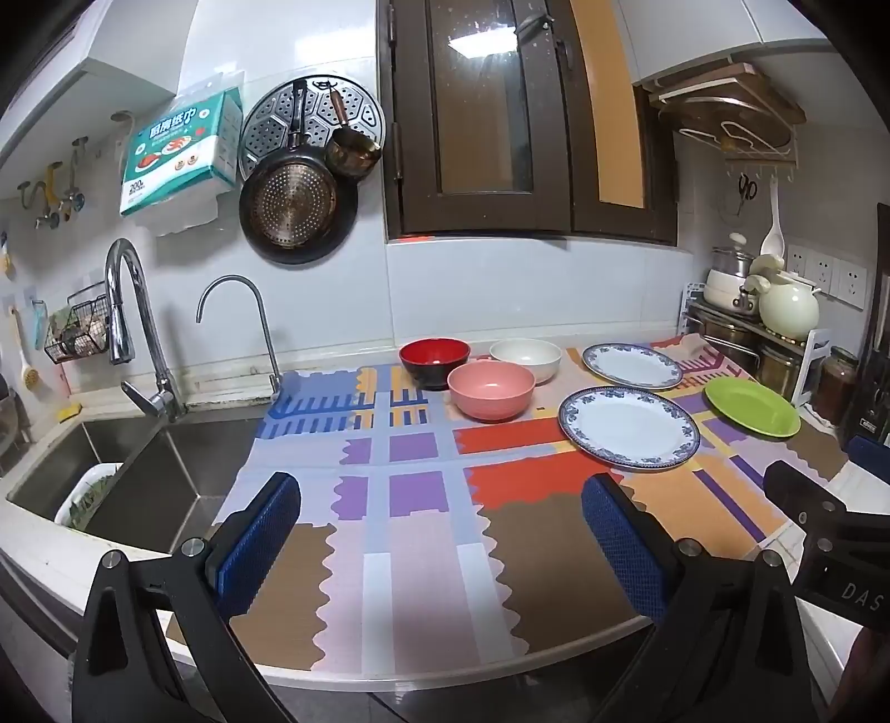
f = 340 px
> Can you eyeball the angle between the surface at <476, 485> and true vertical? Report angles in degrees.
90°
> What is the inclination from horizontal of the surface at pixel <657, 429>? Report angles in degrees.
5°
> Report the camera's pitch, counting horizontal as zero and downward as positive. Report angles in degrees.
22°
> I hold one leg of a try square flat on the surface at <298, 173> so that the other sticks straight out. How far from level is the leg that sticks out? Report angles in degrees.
2°
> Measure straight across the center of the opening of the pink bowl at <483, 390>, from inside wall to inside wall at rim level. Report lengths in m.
0.119 m
